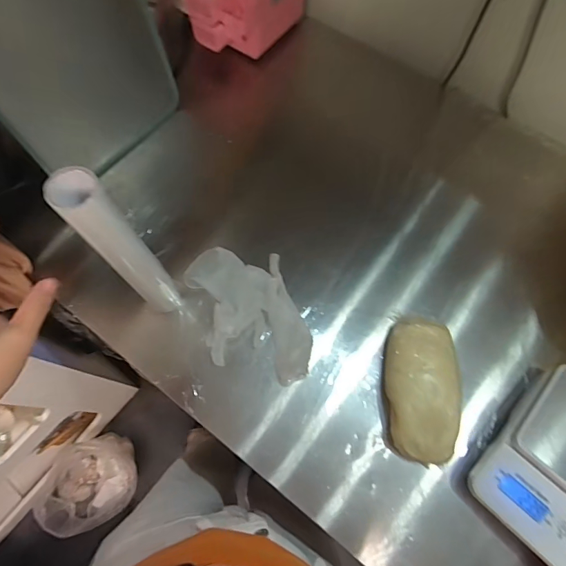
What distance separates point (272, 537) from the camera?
1.376 feet

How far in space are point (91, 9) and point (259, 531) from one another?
2.548 ft

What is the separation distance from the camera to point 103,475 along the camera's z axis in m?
1.253

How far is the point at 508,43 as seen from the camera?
0.780 meters

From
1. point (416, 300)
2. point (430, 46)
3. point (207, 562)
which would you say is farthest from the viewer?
point (416, 300)

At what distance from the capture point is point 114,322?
94.6 centimetres

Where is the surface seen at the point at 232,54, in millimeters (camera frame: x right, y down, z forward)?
(-118, -534, 900)

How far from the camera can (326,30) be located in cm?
92.1

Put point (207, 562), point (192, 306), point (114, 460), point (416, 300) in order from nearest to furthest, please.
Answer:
point (207, 562) → point (192, 306) → point (114, 460) → point (416, 300)

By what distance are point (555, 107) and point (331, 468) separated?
1.393 meters

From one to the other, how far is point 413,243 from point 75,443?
143.8 cm

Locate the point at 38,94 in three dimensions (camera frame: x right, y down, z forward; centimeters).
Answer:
(-39.8, -30.6, 62.8)

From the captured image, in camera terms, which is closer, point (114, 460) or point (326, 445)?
point (114, 460)

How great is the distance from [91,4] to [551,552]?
99.6 centimetres

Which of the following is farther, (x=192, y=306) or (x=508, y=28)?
(x=508, y=28)

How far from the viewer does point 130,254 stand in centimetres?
46.6

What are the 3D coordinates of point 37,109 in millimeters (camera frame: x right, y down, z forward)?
(-405, -286, 635)

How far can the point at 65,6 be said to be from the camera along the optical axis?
58.6 centimetres

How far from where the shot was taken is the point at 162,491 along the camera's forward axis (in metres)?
0.588

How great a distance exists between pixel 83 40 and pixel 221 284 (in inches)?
17.98

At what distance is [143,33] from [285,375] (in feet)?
2.034

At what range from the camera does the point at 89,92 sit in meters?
0.672

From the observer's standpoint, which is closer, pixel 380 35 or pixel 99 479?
pixel 380 35
